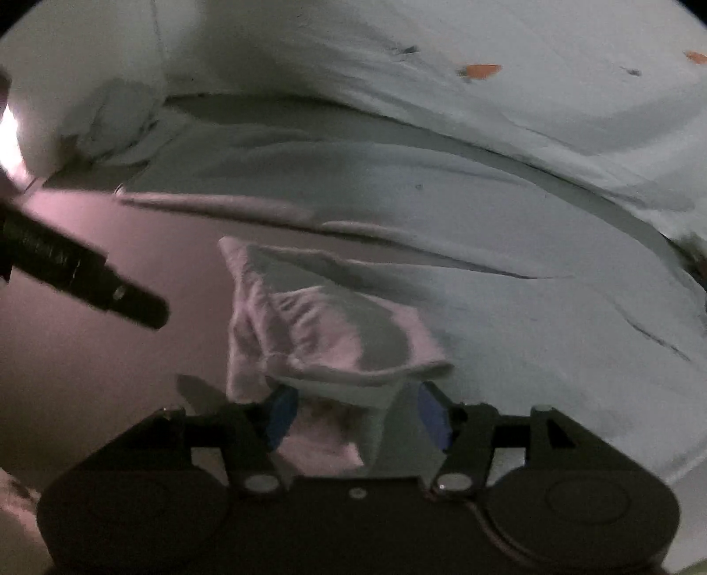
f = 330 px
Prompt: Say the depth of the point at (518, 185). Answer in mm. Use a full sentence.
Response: In camera coordinates, the point at (518, 185) has a depth of 445 mm.

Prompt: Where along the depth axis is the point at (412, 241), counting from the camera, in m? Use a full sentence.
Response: Looking through the camera, the point at (412, 241) is about 0.30 m away.

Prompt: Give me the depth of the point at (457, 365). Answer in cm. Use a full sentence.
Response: The distance from the camera to the point at (457, 365) is 23 cm.

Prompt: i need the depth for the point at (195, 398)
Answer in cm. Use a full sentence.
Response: The range from the camera to the point at (195, 398) is 17 cm.

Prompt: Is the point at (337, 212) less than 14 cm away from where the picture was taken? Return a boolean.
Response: False

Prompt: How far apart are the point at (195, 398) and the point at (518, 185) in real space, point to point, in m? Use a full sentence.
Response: Between the point at (195, 398) and the point at (518, 185), the distance is 0.50 m.

